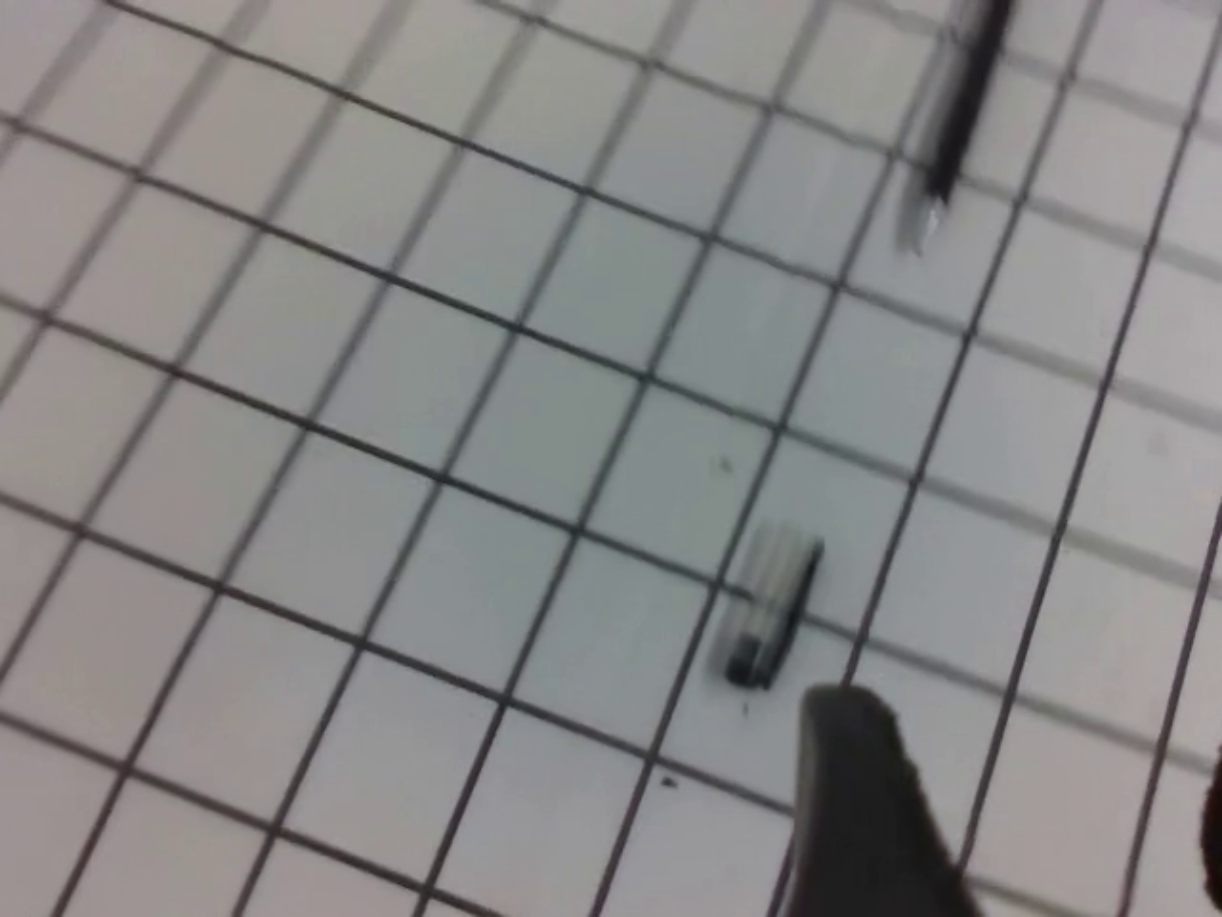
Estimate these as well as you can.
1. longest dimension the cap near [768, 604]
[inches]
1.9 inches
2. Distance of the cap near [768, 604] from the lens (inches)?
12.8 inches
3. How wide is the cap near [768, 604], for grasping purposes (inches)?
0.8 inches
